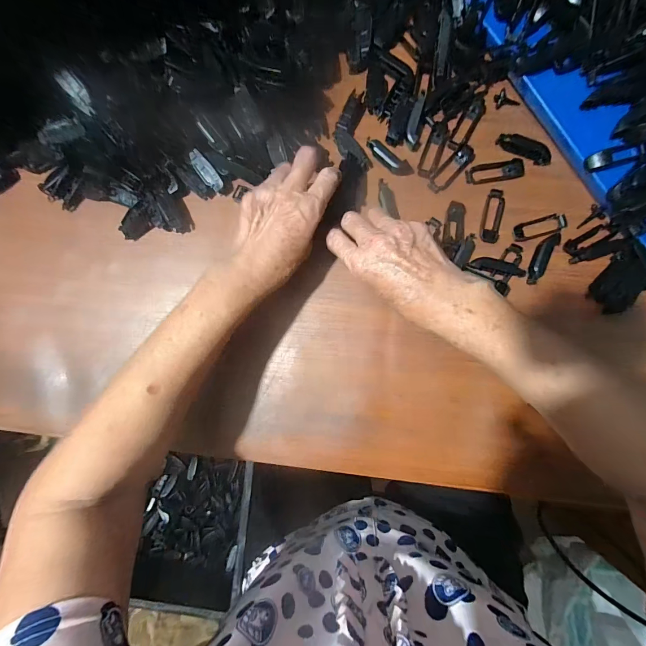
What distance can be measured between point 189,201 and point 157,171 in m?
0.041

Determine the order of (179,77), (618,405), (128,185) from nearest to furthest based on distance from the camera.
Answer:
(618,405) → (179,77) → (128,185)

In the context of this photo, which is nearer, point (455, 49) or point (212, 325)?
point (212, 325)

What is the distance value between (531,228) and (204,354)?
349 millimetres

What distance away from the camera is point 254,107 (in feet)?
1.065

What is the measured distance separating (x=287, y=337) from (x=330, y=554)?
8.52 inches

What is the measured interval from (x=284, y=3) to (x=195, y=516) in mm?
907

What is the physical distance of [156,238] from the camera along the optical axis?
37.8 cm

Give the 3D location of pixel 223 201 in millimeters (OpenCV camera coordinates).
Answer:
(-111, -136, 363)

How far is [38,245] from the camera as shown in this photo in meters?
0.382

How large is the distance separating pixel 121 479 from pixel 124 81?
358 mm

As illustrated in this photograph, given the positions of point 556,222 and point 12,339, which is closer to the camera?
point 556,222

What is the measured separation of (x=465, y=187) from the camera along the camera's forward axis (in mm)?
346

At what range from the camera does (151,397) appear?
0.794 feet

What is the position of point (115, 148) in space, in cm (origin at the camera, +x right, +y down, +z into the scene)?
(-21.0, -17.7, 32.8)

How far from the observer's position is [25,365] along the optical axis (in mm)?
374

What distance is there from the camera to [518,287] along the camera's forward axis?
1.126 ft

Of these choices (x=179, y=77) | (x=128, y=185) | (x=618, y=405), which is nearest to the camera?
(x=618, y=405)

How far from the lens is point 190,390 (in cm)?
26.5

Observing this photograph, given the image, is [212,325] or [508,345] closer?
[508,345]

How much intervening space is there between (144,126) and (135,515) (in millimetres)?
357

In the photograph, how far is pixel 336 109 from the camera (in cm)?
36.3

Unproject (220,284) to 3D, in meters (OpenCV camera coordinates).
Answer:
(-0.085, -0.032, 0.268)
